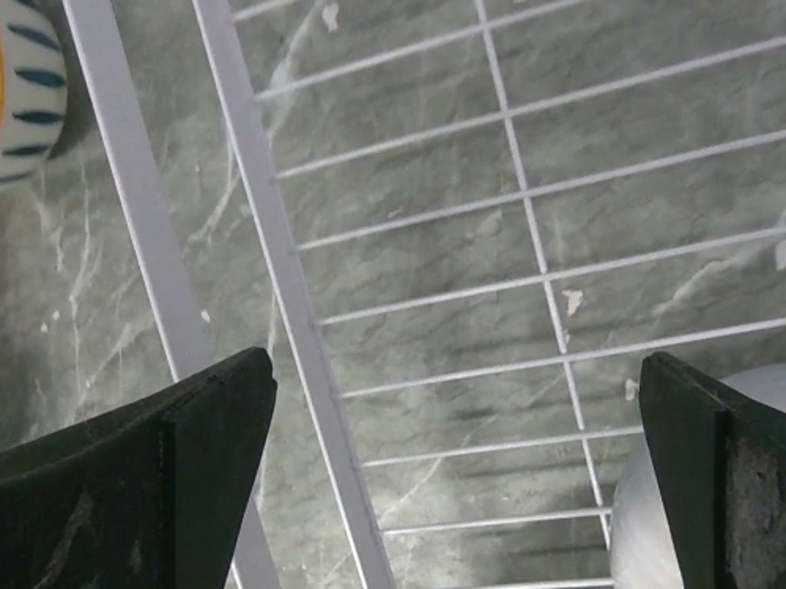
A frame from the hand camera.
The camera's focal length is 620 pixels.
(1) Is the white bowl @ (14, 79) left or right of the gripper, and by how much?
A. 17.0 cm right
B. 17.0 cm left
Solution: B
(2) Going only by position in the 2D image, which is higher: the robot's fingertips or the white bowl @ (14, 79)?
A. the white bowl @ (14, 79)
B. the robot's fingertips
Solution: A
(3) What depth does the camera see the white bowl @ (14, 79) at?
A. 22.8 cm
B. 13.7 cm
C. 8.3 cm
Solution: A
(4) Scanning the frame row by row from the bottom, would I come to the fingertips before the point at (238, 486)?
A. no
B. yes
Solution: A
